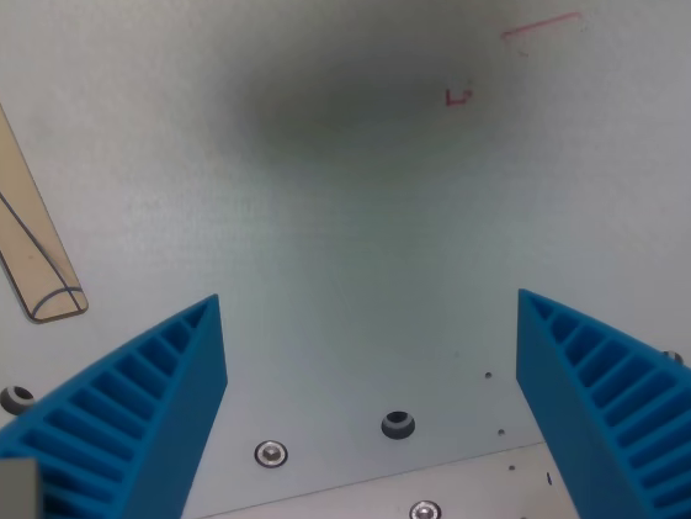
**What is the direct line distance between the spot at pixel (468, 153) and the spot at pixel (251, 63)? Measure in mm.**
104 millimeters.

**Could you estimate how far the thin tan wooden strip at (8, 195) is from the camera? Measure in mm.**
348 millimeters.

**Tell me the distance between the camera and the spot at pixel (557, 483). Measure in mm.**
411 millimeters.

**The spot at pixel (251, 63): more than 500 millimeters from the lens or not?**
No.

**Depth estimate for the spot at pixel (12, 285), please. Measure in mm.**
366 millimeters.

**Which has the larger depth value, the spot at pixel (674, 308) or the spot at pixel (644, 33)?**
The spot at pixel (674, 308).

